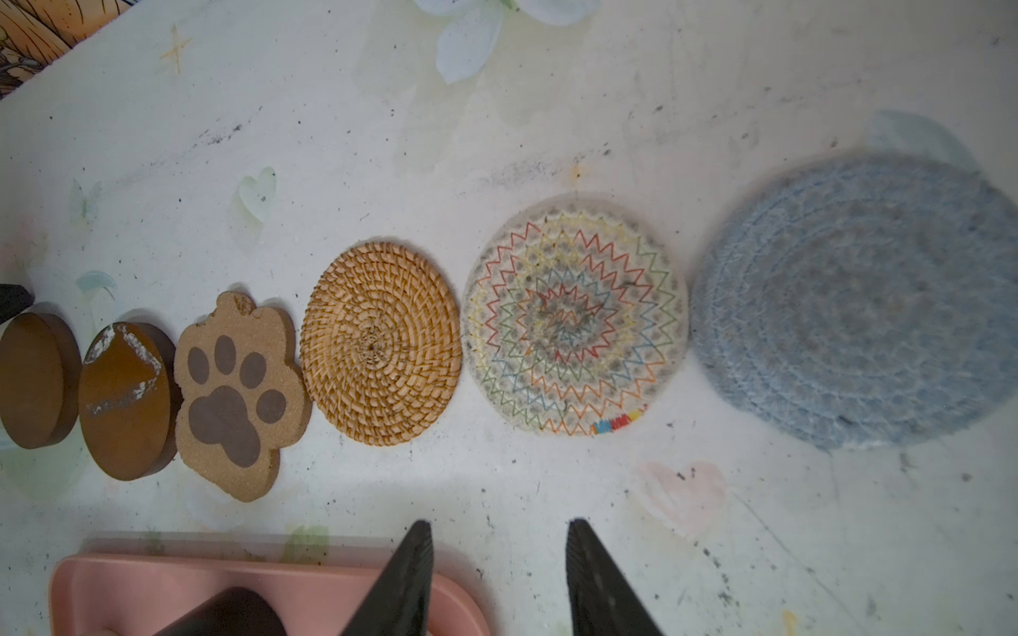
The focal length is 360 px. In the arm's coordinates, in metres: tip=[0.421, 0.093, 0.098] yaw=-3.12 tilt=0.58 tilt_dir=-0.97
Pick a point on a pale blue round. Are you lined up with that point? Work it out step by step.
Pale blue round: pixel (853, 321)
Spot straight below the gripper: (553, 447)
Error right in the image ≈ 0.114 m
Error up in the image ≈ 0.057 m
Image right, in the arm's axes = (cos(yaw), sin(yaw)) = (cos(-3.12), sin(-3.12)) = (-1.000, -0.022)
Image up, in the arm's axes = (-sin(yaw), cos(yaw)) = (0.022, -1.000)
Move = error right · image right + error up · image up = 0.114 · (-1.000, -0.022) + 0.057 · (0.022, -1.000) = (-0.113, -0.060) m
Target = tip + move = (0.421, 0.093) + (-0.113, -0.060) = (0.308, 0.033) m
Length of the move = √((-0.113)² + (-0.060)²) = 0.128 m
Lined up (within 0.02 m)? 0.128 ≥ 0.02, so no
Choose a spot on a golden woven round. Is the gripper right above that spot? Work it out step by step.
Golden woven round: pixel (379, 332)
Spot straight below the gripper: (553, 447)
Error right in the image ≈ -0.097 m
Error up in the image ≈ 0.053 m
Image right, in the arm's axes = (cos(yaw), sin(yaw)) = (cos(-3.12), sin(-3.12)) = (-1.000, -0.022)
Image up, in the arm's axes = (-sin(yaw), cos(yaw)) = (0.022, -1.000)
Move = error right · image right + error up · image up = -0.097 · (-1.000, -0.022) + 0.053 · (0.022, -1.000) = (0.098, -0.051) m
Target = tip + move = (0.421, 0.093) + (0.098, -0.051) = (0.519, 0.042) m
Length of the move = √(0.098² + (-0.051)²) = 0.110 m
Lined up (within 0.02 m)? 0.110 ≥ 0.02, so no
